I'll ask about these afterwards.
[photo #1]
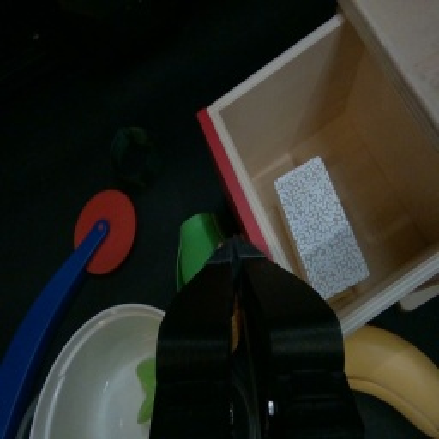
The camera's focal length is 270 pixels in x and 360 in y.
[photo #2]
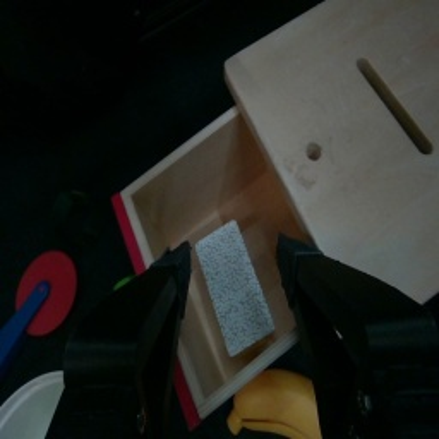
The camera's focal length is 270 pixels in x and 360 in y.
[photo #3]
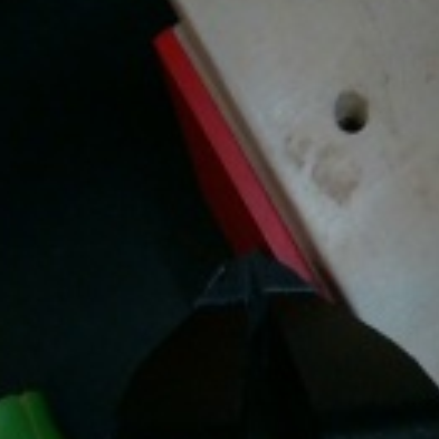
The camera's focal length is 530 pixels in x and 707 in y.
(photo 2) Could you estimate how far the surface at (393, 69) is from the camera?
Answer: 171 mm
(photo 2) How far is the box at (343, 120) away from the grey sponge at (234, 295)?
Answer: 118 mm
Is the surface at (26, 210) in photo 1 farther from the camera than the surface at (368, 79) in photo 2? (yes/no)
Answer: Yes
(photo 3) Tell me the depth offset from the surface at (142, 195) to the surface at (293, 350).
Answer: -184 mm
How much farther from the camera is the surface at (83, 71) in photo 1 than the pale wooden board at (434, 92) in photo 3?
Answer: 204 mm
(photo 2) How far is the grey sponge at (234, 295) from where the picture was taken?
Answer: 206 mm
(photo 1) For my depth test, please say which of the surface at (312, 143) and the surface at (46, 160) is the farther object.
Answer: The surface at (46, 160)
